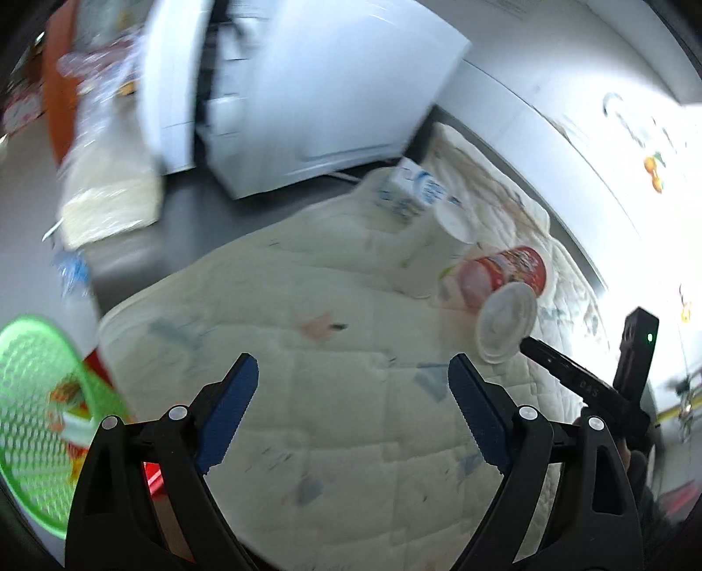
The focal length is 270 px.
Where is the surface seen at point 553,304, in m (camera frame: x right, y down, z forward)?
(0.349, 0.035, 0.378)

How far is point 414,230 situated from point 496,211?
22.7 cm

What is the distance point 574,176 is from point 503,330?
0.936 feet

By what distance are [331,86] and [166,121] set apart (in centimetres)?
16.3

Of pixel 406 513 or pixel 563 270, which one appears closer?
pixel 406 513

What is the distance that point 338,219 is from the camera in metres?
0.292

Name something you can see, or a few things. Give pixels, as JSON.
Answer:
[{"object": "green plastic mesh basket", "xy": [31, 409]}]

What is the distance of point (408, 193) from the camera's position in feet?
0.961

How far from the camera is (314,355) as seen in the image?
204 mm

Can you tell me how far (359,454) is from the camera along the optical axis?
0.174 meters

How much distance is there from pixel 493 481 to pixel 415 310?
20.3cm

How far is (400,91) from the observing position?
0.258 meters

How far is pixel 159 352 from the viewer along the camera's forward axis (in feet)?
0.504

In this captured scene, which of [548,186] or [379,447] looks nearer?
[379,447]

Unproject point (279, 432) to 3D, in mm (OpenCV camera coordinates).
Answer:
(-52, 103, 163)

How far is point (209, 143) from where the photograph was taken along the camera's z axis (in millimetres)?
235

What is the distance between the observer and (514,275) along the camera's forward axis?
26.8cm

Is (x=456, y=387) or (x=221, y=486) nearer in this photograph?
(x=456, y=387)
